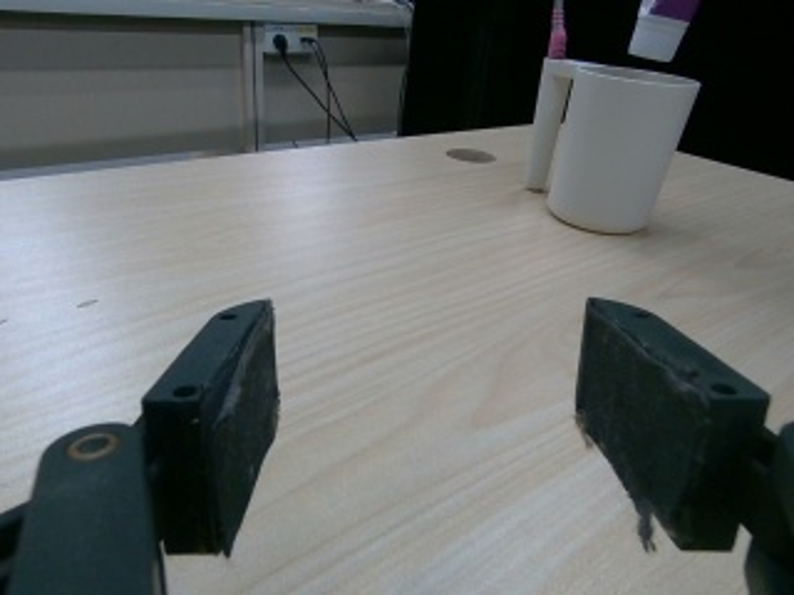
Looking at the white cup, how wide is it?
0.100 metres
